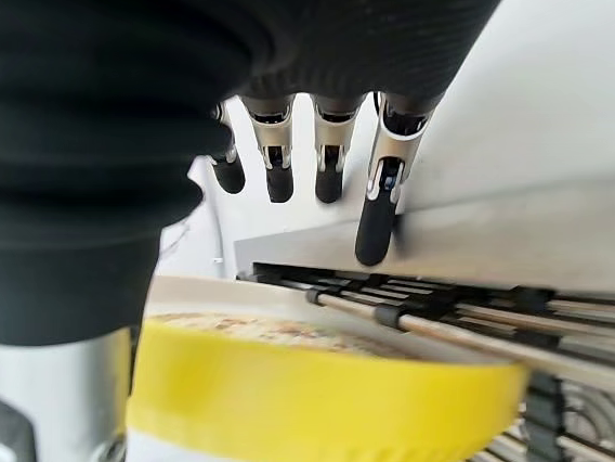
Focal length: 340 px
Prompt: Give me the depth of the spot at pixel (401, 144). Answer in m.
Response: 0.121m

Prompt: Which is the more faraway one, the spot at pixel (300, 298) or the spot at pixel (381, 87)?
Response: the spot at pixel (300, 298)

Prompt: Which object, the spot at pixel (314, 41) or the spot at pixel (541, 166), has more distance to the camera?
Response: the spot at pixel (541, 166)

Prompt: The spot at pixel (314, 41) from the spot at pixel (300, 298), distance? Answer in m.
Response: 0.156m

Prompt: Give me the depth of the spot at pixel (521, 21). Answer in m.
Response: 0.095m

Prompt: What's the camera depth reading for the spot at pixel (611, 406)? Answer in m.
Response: 0.106m

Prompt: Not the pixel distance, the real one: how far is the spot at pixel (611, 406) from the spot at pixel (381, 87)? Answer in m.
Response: 0.121m

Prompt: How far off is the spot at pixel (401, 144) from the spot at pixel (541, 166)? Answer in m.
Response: 0.043m

